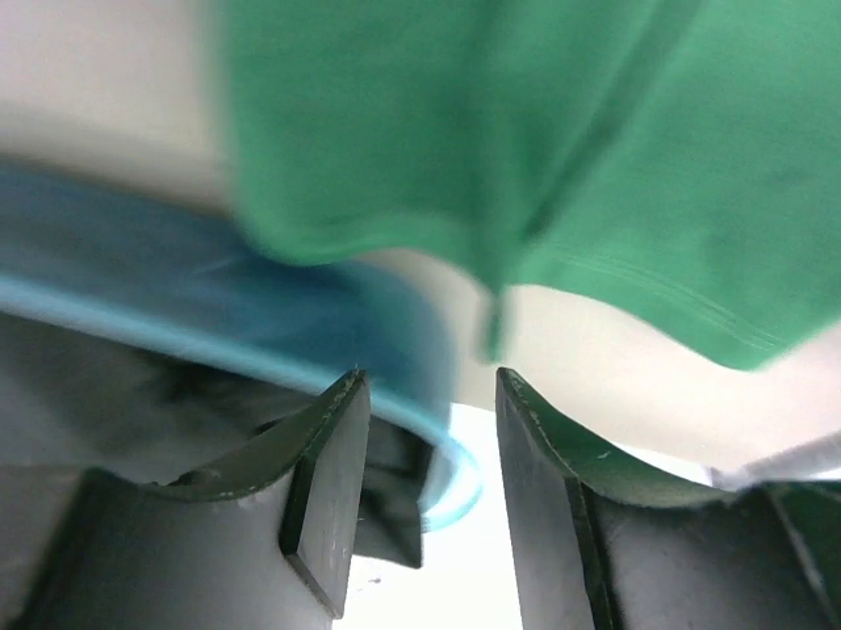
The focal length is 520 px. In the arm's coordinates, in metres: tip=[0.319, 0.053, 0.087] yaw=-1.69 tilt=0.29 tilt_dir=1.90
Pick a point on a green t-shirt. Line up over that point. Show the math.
Green t-shirt: pixel (635, 156)
Going straight down, the gripper lands at: (478, 224)
Error right in the image ≈ 0.043 m
Error up in the image ≈ 0.037 m
Image right, in the arm's axes = (cos(yaw), sin(yaw)) = (cos(-1.69), sin(-1.69)) = (-0.119, -0.993)
Image up, in the arm's axes = (-sin(yaw), cos(yaw)) = (0.993, -0.119)
Move = error right × image right + error up × image up = 0.043 × (-0.119, -0.993) + 0.037 × (0.993, -0.119) = (0.032, -0.047) m
Goal = tip + move = (0.319, 0.053) + (0.032, -0.047) = (0.351, 0.006) m
Length of the move = √(0.032² + (-0.047)²) = 0.057 m
Lined up before the move (within 0.02 m)? 0.057 ≥ 0.02, so no
